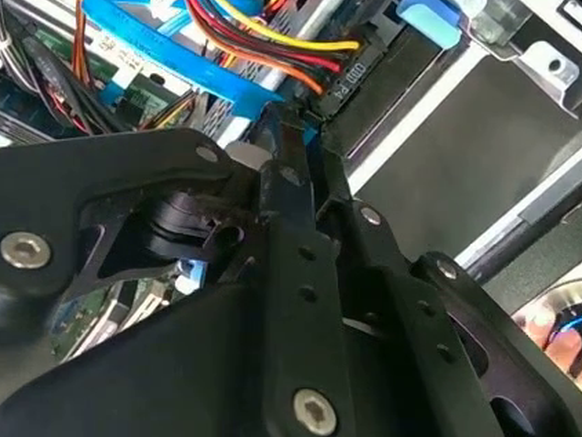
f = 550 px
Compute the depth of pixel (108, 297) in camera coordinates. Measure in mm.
About 310 millimeters
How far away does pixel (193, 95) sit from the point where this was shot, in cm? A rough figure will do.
About 24 centimeters
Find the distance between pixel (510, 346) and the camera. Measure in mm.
About 107 millimeters
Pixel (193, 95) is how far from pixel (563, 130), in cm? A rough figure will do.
About 15 centimeters
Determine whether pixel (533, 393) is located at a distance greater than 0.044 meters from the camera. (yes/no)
Yes
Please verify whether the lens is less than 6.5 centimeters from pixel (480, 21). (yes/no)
No
